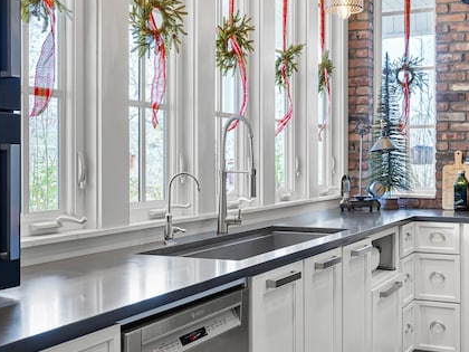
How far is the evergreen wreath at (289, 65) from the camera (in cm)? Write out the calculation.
Edges: (291, 44), (280, 88)
True span ~ 28.9 cm
Apparent span = sqrt((291 - 280)**2 + (88 - 44)**2) = 45 px
Focal length ~ 650 px
Distance from the camera = focal length * true span / apparent span = 650 * 28.9 / 45 = 417.4 cm
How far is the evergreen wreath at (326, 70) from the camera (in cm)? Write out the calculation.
Edges: (327, 50), (323, 92)
True span ~ 30.4 cm
Apparent span = sqrt((327 - 323)**2 + (92 - 50)**2) = 42 px
Distance from the camera = focal length * true span / apparent span = 650 * 30.4 / 42 = 470.5 cm
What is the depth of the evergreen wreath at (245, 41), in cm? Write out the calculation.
Edges: (236, 12), (233, 71)
True span ~ 30.9 cm
Apparent span = sqrt((236 - 233)**2 + (71 - 12)**2) = 59 px
Distance from the camera = focal length * true span / apparent span = 650 * 30.9 / 59 = 340.4 cm
